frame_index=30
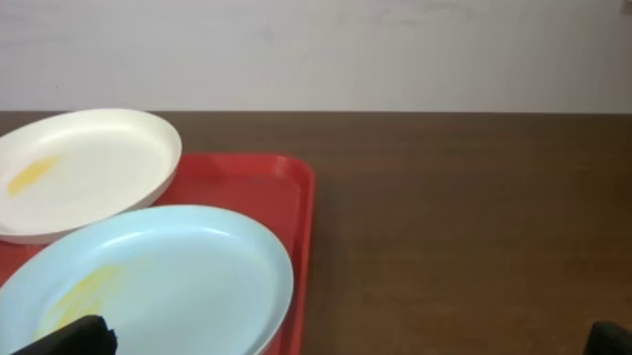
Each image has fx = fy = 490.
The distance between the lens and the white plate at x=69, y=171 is 478 millimeters.
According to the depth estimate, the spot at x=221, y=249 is 380 millimeters from the camera.
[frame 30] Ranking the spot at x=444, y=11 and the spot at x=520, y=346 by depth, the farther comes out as the spot at x=444, y=11.
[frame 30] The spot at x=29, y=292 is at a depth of 334 millimeters.
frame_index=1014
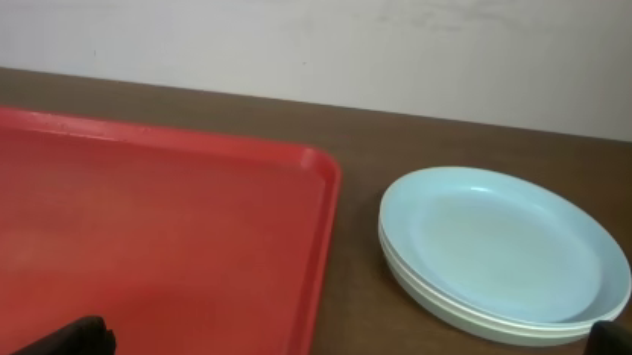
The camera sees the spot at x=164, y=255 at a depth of 370 millimeters.
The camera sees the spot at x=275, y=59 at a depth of 606 millimeters.
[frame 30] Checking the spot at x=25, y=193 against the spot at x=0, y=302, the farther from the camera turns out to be the spot at x=25, y=193.
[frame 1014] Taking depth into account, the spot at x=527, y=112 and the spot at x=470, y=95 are 77 millimeters apart.
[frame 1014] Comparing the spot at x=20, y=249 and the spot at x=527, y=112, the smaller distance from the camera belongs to the spot at x=20, y=249.
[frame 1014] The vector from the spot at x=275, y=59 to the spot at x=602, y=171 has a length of 400 millimeters.
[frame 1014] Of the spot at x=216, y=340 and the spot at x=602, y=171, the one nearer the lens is the spot at x=216, y=340.
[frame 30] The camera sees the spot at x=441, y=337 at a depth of 317 millimeters.
